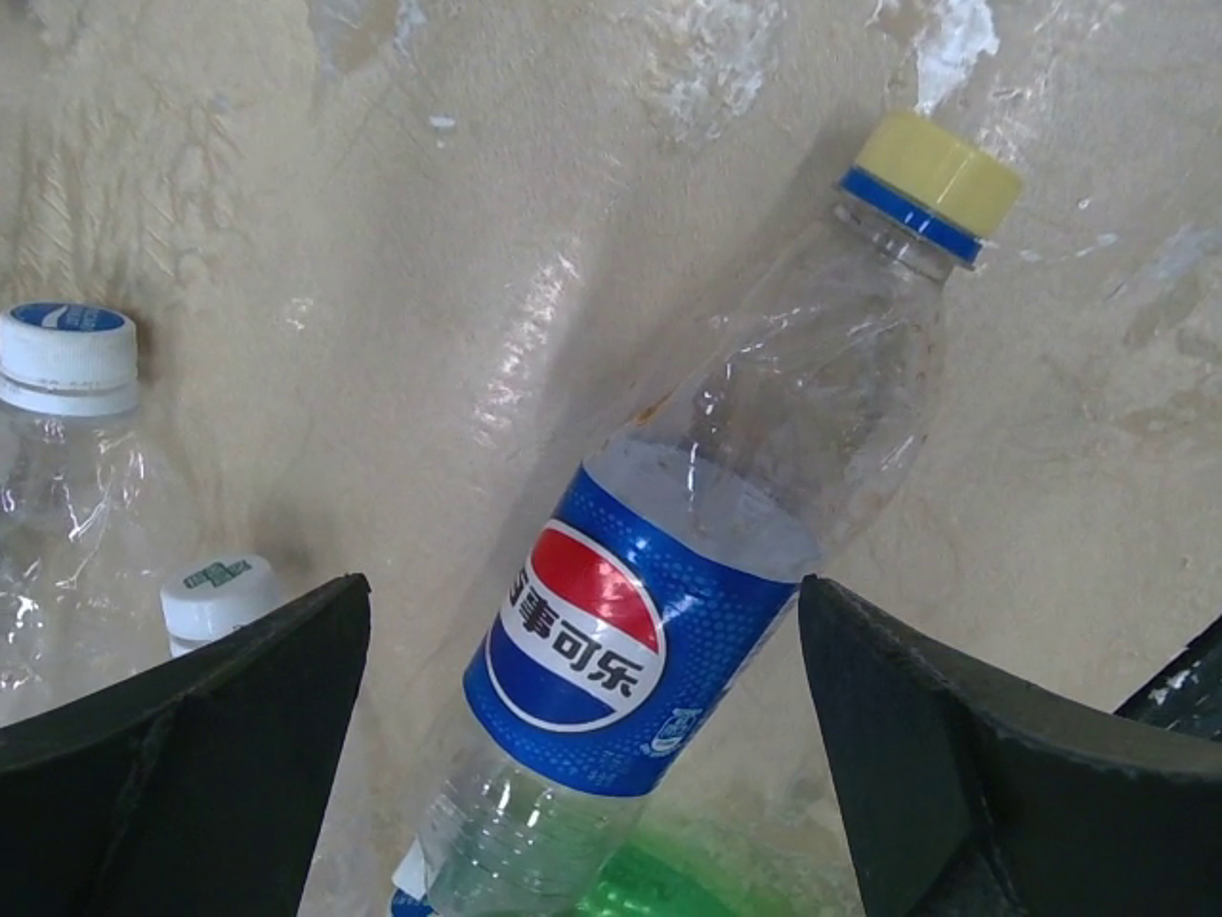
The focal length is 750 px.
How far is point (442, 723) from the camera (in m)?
0.261
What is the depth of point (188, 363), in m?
0.218
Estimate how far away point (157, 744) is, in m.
0.078
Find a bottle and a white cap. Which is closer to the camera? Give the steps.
Bottle: at (676, 549), depth: about 15.7 cm
White cap: at (65, 354), depth: about 18.9 cm
Comparison: 15.7 < 18.9
Closer: bottle
